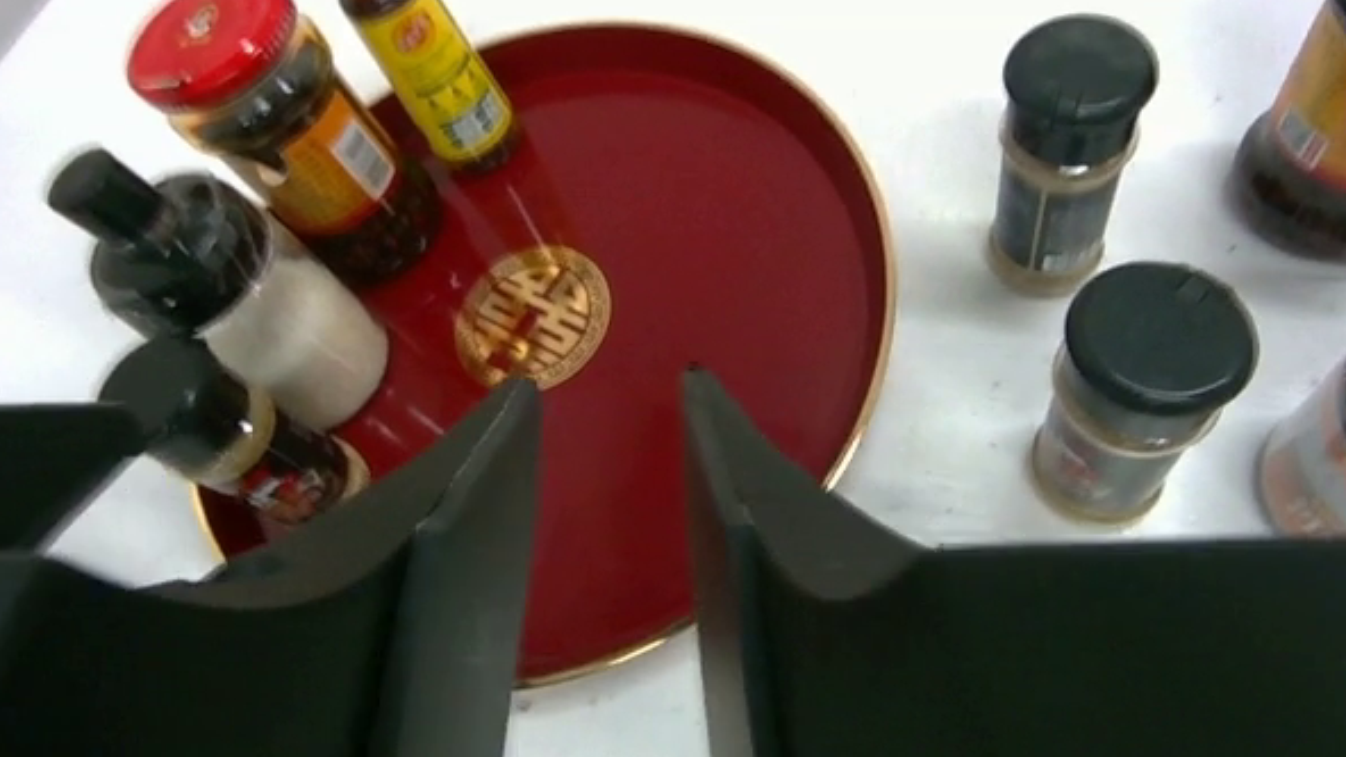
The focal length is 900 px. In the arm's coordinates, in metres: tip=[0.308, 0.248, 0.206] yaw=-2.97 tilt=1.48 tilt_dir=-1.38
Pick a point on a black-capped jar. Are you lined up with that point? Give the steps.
Black-capped jar: pixel (1074, 157)
Where the gripper would land if lowered straight down: (775, 639)
Error right in the image ≈ 0.114 m
Error up in the image ≈ 0.111 m
Image right, in the arm's axes = (cos(yaw), sin(yaw)) = (cos(-2.97), sin(-2.97)) = (-0.985, -0.171)
Image up, in the arm's axes = (-sin(yaw), cos(yaw)) = (0.171, -0.985)
Move = error right · image right + error up · image up = 0.114 · (-0.985, -0.171) + 0.111 · (0.171, -0.985) = (-0.093, -0.129) m
Target = tip + move = (0.308, 0.248) + (-0.093, -0.129) = (0.215, 0.119) m
Length of the move = √((-0.093)² + (-0.129)²) = 0.159 m
Lined up (within 0.02 m)? 0.159 ≥ 0.02, so no
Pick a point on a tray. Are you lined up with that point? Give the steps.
Tray: pixel (703, 180)
Where the gripper would land if lowered straight down: (775, 639)
Error right in the image ≈ -0.012 m
Error up in the image ≈ 0.192 m
Image right, in the arm's axes = (cos(yaw), sin(yaw)) = (cos(-2.97), sin(-2.97)) = (-0.985, -0.171)
Image up, in the arm's axes = (-sin(yaw), cos(yaw)) = (0.171, -0.985)
Move = error right · image right + error up · image up = -0.012 · (-0.985, -0.171) + 0.192 · (0.171, -0.985) = (0.045, -0.187) m
Target = tip + move = (0.308, 0.248) + (0.045, -0.187) = (0.353, 0.061) m
Length of the move = √(0.045² + (-0.187)²) = 0.192 m
Lined up (within 0.02 m)? 0.192 ≥ 0.02, so no
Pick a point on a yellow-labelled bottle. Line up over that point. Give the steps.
Yellow-labelled bottle: pixel (410, 17)
Where the gripper would land if lowered straight down: (775, 639)
Error right in the image ≈ -0.109 m
Error up in the image ≈ 0.221 m
Image right, in the arm's axes = (cos(yaw), sin(yaw)) = (cos(-2.97), sin(-2.97)) = (-0.985, -0.171)
Image up, in the arm's axes = (-sin(yaw), cos(yaw)) = (0.171, -0.985)
Move = error right · image right + error up · image up = -0.109 · (-0.985, -0.171) + 0.221 · (0.171, -0.985) = (0.145, -0.199) m
Target = tip + move = (0.308, 0.248) + (0.145, -0.199) = (0.453, 0.049) m
Length of the move = √(0.145² + (-0.199)²) = 0.246 m
Already lined up (within 0.02 m)? 0.246 ≥ 0.02, so no
